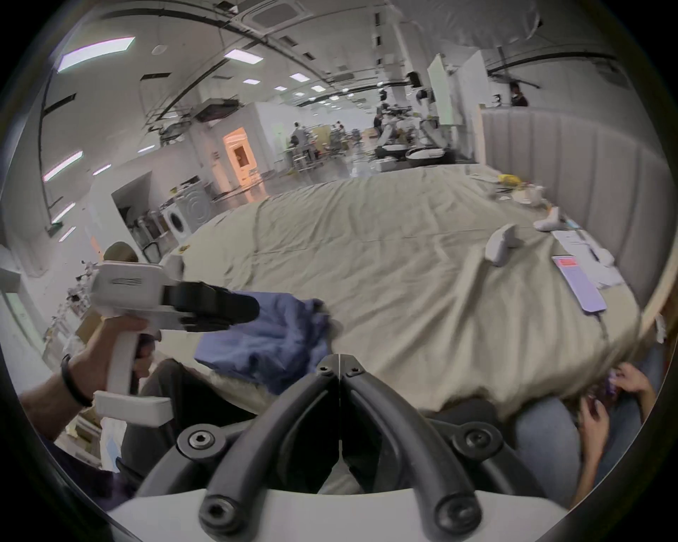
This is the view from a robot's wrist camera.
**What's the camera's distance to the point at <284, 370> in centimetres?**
24.4

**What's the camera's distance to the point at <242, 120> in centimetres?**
536.4

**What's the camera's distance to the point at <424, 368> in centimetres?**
22.1

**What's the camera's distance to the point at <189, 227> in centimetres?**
223.1

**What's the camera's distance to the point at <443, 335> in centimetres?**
24.7

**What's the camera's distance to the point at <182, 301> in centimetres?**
17.0

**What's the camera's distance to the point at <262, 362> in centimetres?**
23.6

